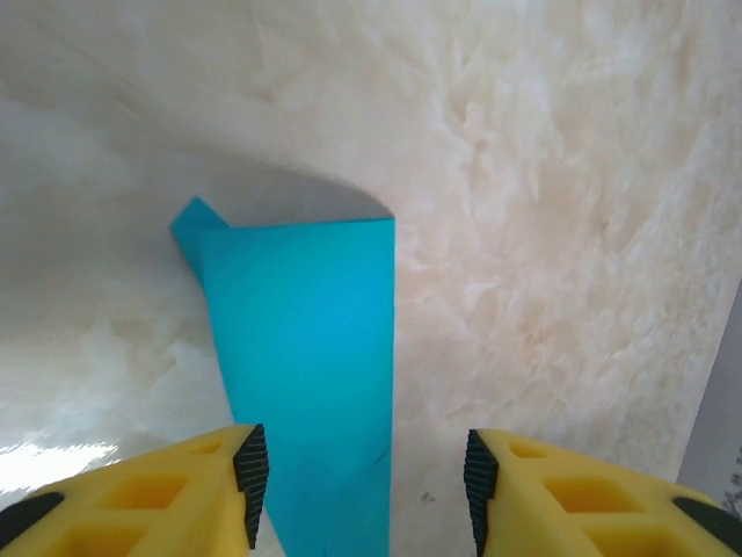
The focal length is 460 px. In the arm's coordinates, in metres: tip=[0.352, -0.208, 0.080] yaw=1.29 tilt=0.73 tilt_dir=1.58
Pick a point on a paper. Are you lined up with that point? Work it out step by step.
Paper: pixel (299, 295)
Spot straight below the gripper: (227, 347)
Error right in the picture ≈ 0.026 m
Error up in the picture ≈ 0.013 m
Picture right, in the arm's axes = (cos(yaw), sin(yaw)) = (cos(1.29), sin(1.29)) = (0.277, 0.961)
Picture up, in the arm's axes = (-sin(yaw), cos(yaw)) = (-0.961, 0.277)
Move = error right * picture right + error up * picture up = 0.026 * (0.277, 0.961) + 0.013 * (-0.961, 0.277) = (-0.005, 0.029) m
Target = tip + move = (0.352, -0.208) + (-0.005, 0.029) = (0.347, -0.179) m
Length of the move = sqrt((-0.005)^2 + 0.029^2) = 0.029 m
Lined up (within 0.02 m)? 0.029 >= 0.02, so no
